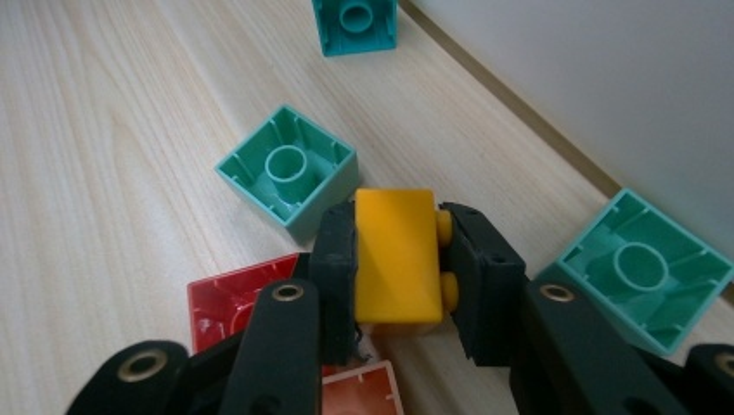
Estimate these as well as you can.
In this photo, of point (x=180, y=125) and the red brick located at (x=234, y=303), the one closer to the camera is the red brick located at (x=234, y=303).
Comparing point (x=679, y=300) with point (x=70, y=322), the nearer to the camera is point (x=679, y=300).
From the viewpoint of this photo, point (x=404, y=360) is 11.0 cm away.
Seen from the camera, point (x=215, y=156) lies at a depth of 14.4 cm.
